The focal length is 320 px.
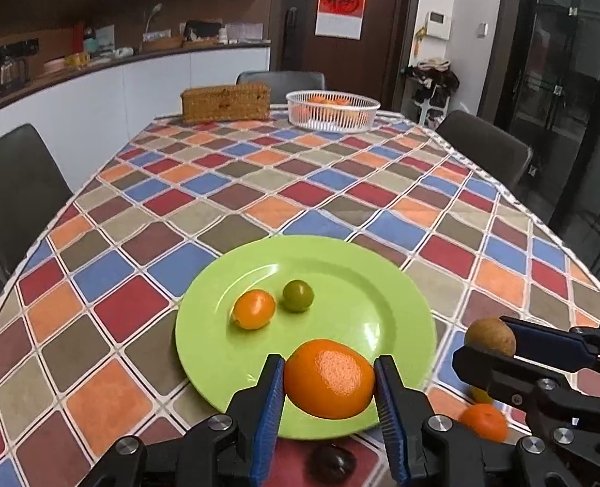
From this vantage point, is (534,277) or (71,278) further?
(534,277)

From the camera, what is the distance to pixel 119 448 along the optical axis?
61 mm

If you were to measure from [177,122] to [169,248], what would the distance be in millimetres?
695

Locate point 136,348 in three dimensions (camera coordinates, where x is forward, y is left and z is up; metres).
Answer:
(0.243, 0.146, -0.087)

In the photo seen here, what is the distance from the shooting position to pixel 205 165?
57.6 cm

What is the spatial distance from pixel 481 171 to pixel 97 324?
781 mm

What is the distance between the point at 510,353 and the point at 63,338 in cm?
36.0

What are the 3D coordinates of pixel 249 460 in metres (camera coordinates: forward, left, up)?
(0.066, 0.014, -0.054)

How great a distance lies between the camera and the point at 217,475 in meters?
0.059

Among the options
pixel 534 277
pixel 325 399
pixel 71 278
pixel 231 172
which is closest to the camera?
pixel 325 399

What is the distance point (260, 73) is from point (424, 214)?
3.364 feet

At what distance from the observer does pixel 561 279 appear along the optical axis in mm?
347

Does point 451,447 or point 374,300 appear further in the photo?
point 374,300

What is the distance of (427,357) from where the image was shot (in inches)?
8.79

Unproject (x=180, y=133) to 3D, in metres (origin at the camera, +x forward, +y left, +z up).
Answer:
(0.777, 0.322, 0.300)

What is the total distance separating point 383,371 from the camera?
0.345ft

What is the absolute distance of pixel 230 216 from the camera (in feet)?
1.383

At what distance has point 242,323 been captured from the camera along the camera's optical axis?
0.247m

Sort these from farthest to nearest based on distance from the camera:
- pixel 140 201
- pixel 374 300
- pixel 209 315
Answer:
pixel 140 201, pixel 374 300, pixel 209 315

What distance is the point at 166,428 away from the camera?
18.7cm

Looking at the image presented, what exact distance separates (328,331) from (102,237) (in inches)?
13.15

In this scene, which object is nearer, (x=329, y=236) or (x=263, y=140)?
(x=329, y=236)

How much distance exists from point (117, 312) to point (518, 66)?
6.959 feet
